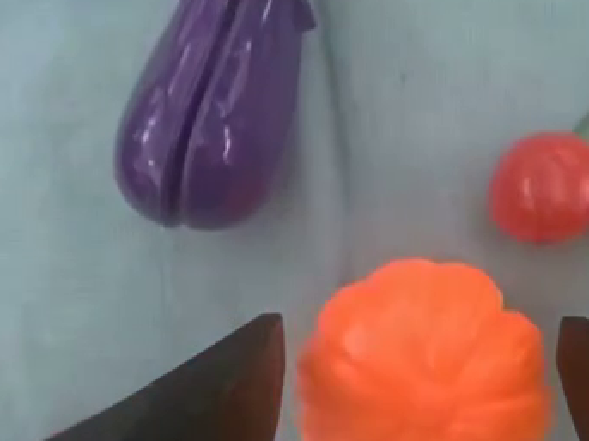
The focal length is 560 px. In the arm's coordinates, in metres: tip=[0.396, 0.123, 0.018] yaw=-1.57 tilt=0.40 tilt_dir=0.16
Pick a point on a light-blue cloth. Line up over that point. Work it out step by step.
Light-blue cloth: at (2, 256)
Where the gripper would land: (434, 350)
Offset right in the picture ≈ -0.104 m
Offset up in the picture ≈ 0.019 m
Picture right, in the arm's axes = (cos(yaw), sin(yaw)) = (cos(-1.57), sin(-1.57)) = (0.001, -1.000)
Picture up, in the arm's axes = (-sin(yaw), cos(yaw)) = (1.000, 0.001)
Move = offset right * picture right + offset up * picture up = -0.104 * (0.001, -1.000) + 0.019 * (1.000, 0.001) = (0.019, 0.104) m
Goal = tip + move = (0.396, 0.123) + (0.019, 0.104) = (0.415, 0.227) m
Distance to move = sqrt(0.019^2 + 0.104^2) = 0.106 m
Lined up before the move (within 0.02 m)? 0.106 >= 0.02, so no
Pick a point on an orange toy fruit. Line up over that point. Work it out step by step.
Orange toy fruit: at (421, 383)
Where the gripper would land: (434, 350)
Offset right in the picture ≈ -0.003 m
Offset up in the picture ≈ -0.004 m
Picture right, in the arm's axes = (cos(yaw), sin(yaw)) = (cos(-1.57), sin(-1.57)) = (0.001, -1.000)
Picture up, in the arm's axes = (-sin(yaw), cos(yaw)) = (1.000, 0.001)
Move = offset right * picture right + offset up * picture up = -0.003 * (0.001, -1.000) + (-0.004) * (1.000, 0.001) = (-0.004, 0.003) m
Goal = tip + move = (0.396, 0.123) + (-0.004, 0.003) = (0.392, 0.126) m
Distance to move = sqrt((-0.004)^2 + 0.003^2) = 0.005 m
Lined up before the move (within 0.02 m)? 0.005 < 0.02, so yes
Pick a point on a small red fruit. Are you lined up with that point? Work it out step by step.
Small red fruit: at (552, 187)
Where the gripper would land: (434, 350)
Offset right in the picture ≈ 0.023 m
Offset up in the picture ≈ 0.032 m
Picture right, in the arm's axes = (cos(yaw), sin(yaw)) = (cos(-1.57), sin(-1.57)) = (0.001, -1.000)
Picture up, in the arm's axes = (-sin(yaw), cos(yaw)) = (1.000, 0.001)
Move = offset right * picture right + offset up * picture up = 0.023 * (0.001, -1.000) + 0.032 * (1.000, 0.001) = (0.032, -0.023) m
Goal = tip + move = (0.396, 0.123) + (0.032, -0.023) = (0.428, 0.100) m
Distance to move = sqrt(0.032^2 + (-0.023)^2) = 0.039 m
Lined up (within 0.02 m)? 0.039 >= 0.02, so no
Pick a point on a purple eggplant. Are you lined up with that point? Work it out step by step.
Purple eggplant: at (212, 93)
Where the gripper would land: (434, 350)
Offset right in the picture ≈ -0.041 m
Offset up in the picture ≈ 0.047 m
Picture right, in the arm's axes = (cos(yaw), sin(yaw)) = (cos(-1.57), sin(-1.57)) = (0.001, -1.000)
Picture up, in the arm's axes = (-sin(yaw), cos(yaw)) = (1.000, 0.001)
Move = offset right * picture right + offset up * picture up = -0.041 * (0.001, -1.000) + 0.047 * (1.000, 0.001) = (0.047, 0.041) m
Goal = tip + move = (0.396, 0.123) + (0.047, 0.041) = (0.443, 0.164) m
Distance to move = sqrt(0.047^2 + 0.041^2) = 0.062 m
Lined up (within 0.02 m)? 0.062 >= 0.02, so no
